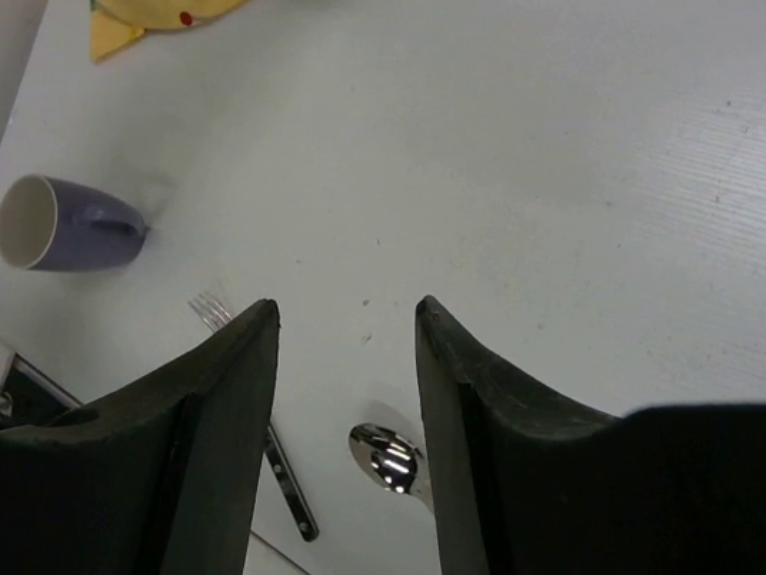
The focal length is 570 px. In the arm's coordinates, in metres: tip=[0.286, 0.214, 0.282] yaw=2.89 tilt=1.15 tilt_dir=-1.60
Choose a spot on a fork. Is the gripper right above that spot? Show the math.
Fork: pixel (213, 311)
Going straight down, the gripper lands at: (535, 338)
Gap right in the picture ≈ -0.273 m
Gap up in the picture ≈ 0.032 m
Picture right, in the arm's axes = (cos(yaw), sin(yaw)) = (cos(2.89), sin(2.89)) = (-0.969, 0.249)
Picture up, in the arm's axes = (-sin(yaw), cos(yaw)) = (-0.249, -0.969)
Move = gap right × picture right + gap up × picture up = -0.273 × (-0.969, 0.249) + 0.032 × (-0.249, -0.969) = (0.257, -0.099) m
Goal = tip + move = (0.286, 0.214) + (0.257, -0.099) = (0.543, 0.115) m
Distance to move = √(0.257² + (-0.099)²) = 0.275 m
Lined up (within 0.02 m)? 0.275 ≥ 0.02, so no
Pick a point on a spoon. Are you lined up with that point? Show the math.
Spoon: pixel (385, 454)
Going straight down, the gripper lands at: (535, 338)
Gap right in the picture ≈ -0.102 m
Gap up in the picture ≈ -0.075 m
Picture right, in the arm's axes = (cos(yaw), sin(yaw)) = (cos(2.89), sin(2.89)) = (-0.969, 0.249)
Picture up, in the arm's axes = (-sin(yaw), cos(yaw)) = (-0.249, -0.969)
Move = gap right × picture right + gap up × picture up = -0.102 × (-0.969, 0.249) + (-0.075) × (-0.249, -0.969) = (0.118, 0.047) m
Goal = tip + move = (0.286, 0.214) + (0.118, 0.047) = (0.404, 0.261) m
Distance to move = √(0.118² + 0.047²) = 0.127 m
Lined up (within 0.02 m)? 0.127 ≥ 0.02, so no
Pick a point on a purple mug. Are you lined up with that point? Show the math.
Purple mug: pixel (56, 226)
Going straight down, the gripper lands at: (535, 338)
Gap right in the picture ≈ -0.344 m
Gap up in the picture ≈ 0.094 m
Picture right, in the arm's axes = (cos(yaw), sin(yaw)) = (cos(2.89), sin(2.89)) = (-0.969, 0.249)
Picture up, in the arm's axes = (-sin(yaw), cos(yaw)) = (-0.249, -0.969)
Move = gap right × picture right + gap up × picture up = -0.344 × (-0.969, 0.249) + 0.094 × (-0.249, -0.969) = (0.310, -0.177) m
Goal = tip + move = (0.286, 0.214) + (0.310, -0.177) = (0.596, 0.037) m
Distance to move = √(0.310² + (-0.177)²) = 0.357 m
Lined up (within 0.02 m)? 0.357 ≥ 0.02, so no
